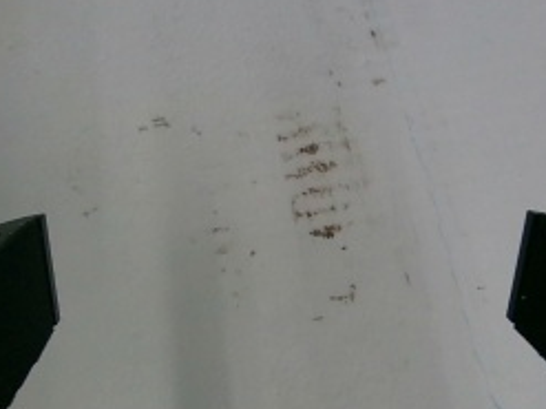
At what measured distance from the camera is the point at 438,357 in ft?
0.802

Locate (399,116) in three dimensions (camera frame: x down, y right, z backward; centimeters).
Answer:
(-4.9, 6.9, -27.5)

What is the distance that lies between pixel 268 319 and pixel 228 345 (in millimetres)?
23

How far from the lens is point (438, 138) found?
27.6 centimetres

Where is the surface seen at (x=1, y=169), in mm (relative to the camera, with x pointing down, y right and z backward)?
(-18, -136, -228)

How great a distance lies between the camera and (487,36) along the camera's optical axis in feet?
0.988

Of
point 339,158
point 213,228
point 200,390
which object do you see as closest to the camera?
point 200,390

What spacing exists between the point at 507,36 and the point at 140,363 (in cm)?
28.2

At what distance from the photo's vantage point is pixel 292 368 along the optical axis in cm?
22.9

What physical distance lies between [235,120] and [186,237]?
6.9 centimetres

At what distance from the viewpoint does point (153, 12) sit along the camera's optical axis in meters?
0.266

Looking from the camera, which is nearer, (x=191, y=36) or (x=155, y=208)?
(x=155, y=208)

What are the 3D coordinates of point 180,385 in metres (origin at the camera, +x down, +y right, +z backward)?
(0.083, -0.043, -0.218)

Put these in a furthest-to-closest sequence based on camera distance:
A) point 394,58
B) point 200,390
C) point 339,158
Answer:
1. point 394,58
2. point 339,158
3. point 200,390

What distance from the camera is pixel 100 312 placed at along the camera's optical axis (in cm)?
22.0

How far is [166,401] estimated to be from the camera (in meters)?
0.215

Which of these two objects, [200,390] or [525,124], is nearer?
[200,390]

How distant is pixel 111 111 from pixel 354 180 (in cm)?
13.4

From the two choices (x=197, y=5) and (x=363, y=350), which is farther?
(x=197, y=5)

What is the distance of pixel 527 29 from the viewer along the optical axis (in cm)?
30.8

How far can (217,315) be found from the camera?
229 mm

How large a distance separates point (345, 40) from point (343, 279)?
5.43 inches

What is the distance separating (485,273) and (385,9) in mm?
162
